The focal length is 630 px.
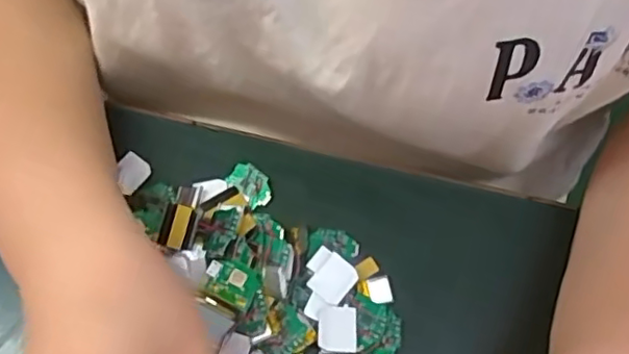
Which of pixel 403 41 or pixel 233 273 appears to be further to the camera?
pixel 233 273

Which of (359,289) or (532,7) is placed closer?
(532,7)

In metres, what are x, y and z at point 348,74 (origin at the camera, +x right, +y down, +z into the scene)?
(0.013, -0.040, 0.250)

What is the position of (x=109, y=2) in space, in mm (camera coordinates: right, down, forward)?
(-85, -72, 263)

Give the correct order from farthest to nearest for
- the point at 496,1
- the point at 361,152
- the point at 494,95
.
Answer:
1. the point at 361,152
2. the point at 494,95
3. the point at 496,1

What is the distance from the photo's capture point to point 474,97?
0.825ft

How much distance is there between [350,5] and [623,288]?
0.15 m

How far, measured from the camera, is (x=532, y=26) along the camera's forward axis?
0.22 metres

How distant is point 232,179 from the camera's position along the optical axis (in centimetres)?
33.5

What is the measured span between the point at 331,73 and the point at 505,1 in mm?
72

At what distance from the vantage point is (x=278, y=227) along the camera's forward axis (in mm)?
322

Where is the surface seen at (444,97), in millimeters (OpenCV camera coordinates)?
(52, -32, 253)

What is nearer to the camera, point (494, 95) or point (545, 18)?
point (545, 18)

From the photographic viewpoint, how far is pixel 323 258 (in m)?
0.32

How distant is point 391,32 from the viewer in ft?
0.76

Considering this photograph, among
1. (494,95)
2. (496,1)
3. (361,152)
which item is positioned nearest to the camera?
(496,1)

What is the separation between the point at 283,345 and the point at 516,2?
0.597 feet

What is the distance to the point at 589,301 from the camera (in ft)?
0.86

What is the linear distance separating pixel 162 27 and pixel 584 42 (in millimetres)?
164

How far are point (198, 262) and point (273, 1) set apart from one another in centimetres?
14.5

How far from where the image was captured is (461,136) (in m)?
0.29

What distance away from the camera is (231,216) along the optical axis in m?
0.31

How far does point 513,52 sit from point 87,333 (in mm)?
180
